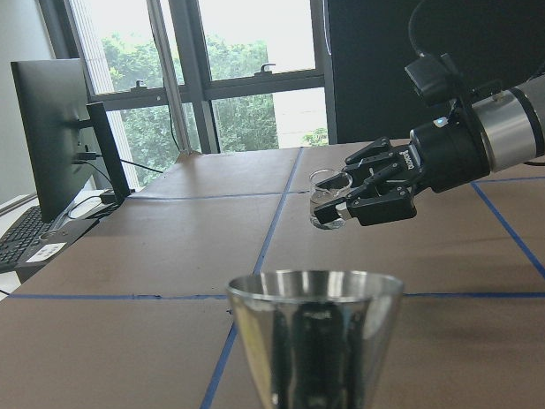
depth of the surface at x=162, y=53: 123.7 cm
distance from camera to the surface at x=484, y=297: 51.1 cm
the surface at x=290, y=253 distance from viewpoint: 67.9 cm
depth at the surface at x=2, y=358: 51.9 cm
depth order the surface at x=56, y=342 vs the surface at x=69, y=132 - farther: the surface at x=69, y=132
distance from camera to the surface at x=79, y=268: 72.3 cm
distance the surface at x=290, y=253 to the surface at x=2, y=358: 42.0 cm
